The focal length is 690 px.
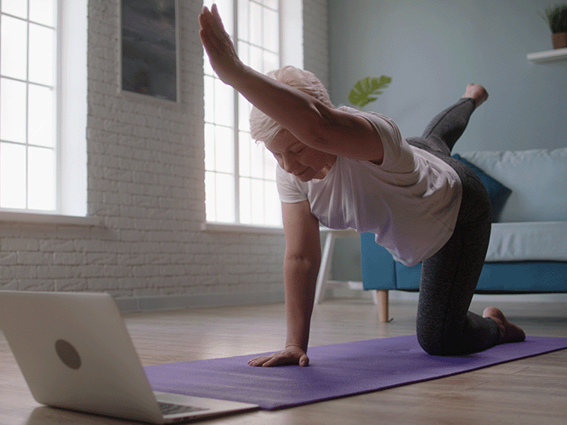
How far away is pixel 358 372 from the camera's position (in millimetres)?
1662

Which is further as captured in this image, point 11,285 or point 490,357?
point 11,285

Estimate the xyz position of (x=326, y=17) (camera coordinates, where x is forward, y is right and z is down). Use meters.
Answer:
(6.53, 0.41, -1.85)

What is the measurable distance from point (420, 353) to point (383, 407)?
831mm

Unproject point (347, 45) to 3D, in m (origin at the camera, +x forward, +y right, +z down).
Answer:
(6.39, 0.59, -1.55)

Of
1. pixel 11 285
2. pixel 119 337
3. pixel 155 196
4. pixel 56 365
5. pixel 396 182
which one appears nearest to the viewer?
pixel 119 337

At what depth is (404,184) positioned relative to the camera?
5.14 feet

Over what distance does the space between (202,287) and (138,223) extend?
0.75 metres

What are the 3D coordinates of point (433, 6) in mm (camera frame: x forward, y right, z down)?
(5916, 1278, -1755)

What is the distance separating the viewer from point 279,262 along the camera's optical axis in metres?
5.69

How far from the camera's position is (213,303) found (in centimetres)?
495

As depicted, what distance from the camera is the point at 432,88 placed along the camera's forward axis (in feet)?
19.2

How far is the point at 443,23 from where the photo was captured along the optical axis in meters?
5.85

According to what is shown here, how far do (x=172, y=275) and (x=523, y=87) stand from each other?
307 centimetres

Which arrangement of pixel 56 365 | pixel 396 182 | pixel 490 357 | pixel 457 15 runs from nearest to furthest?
pixel 56 365, pixel 396 182, pixel 490 357, pixel 457 15

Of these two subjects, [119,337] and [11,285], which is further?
[11,285]

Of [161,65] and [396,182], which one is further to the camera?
[161,65]

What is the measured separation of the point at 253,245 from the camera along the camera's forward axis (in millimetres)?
5417

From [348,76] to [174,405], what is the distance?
5.44 meters

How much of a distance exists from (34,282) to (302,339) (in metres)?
2.47

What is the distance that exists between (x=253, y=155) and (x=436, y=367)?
4.17 m

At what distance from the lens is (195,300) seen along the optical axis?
481 cm

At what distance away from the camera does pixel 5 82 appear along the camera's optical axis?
12.7ft
